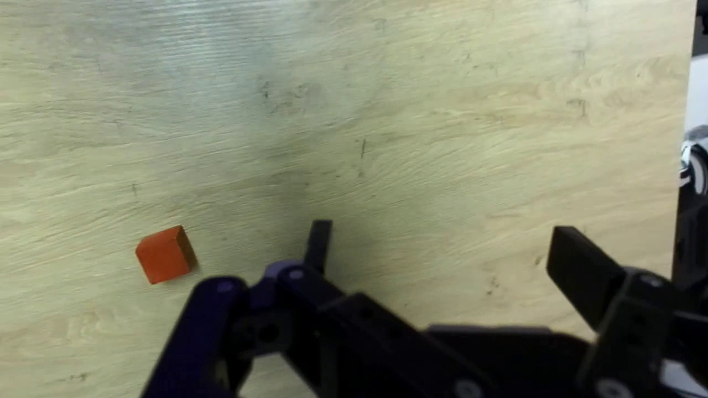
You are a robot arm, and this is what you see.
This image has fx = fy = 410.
Q: The spot at pixel (108, 135) vs the spot at pixel (593, 103): is the first one nearer the camera?
A: Yes.
Q: The spot at pixel (445, 332) vs the spot at pixel (19, 234): is the first one nearer the camera?
A: Yes.
Q: The spot at pixel (366, 57) vs the spot at pixel (394, 274): is the first one nearer the camera?
A: Yes.
Q: Measure how far the spot at pixel (394, 274) and the spot at pixel (56, 378) are from each other.
A: ~38.6 cm
Q: How much distance separates the camera from the spot at pixel (56, 378)?
A: Its depth is about 43.2 cm.
